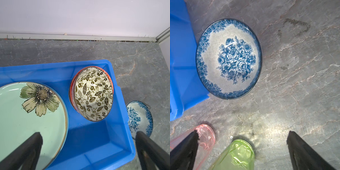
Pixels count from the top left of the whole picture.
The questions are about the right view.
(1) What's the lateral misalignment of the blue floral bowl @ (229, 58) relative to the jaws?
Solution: 2.5 cm to the left
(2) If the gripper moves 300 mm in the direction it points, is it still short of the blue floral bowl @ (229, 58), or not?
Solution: nope
